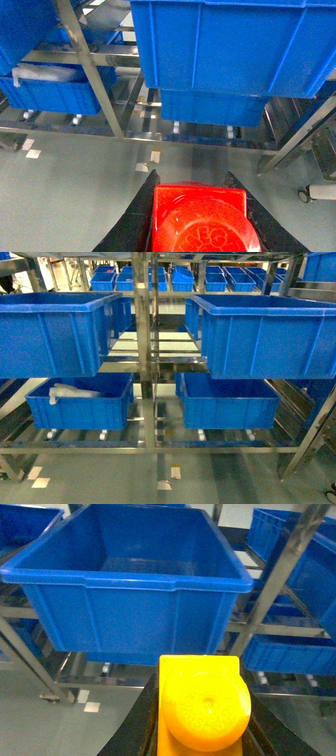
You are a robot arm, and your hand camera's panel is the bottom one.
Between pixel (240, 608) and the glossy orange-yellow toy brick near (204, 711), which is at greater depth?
That would be pixel (240, 608).

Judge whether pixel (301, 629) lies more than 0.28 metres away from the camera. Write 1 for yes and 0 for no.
1

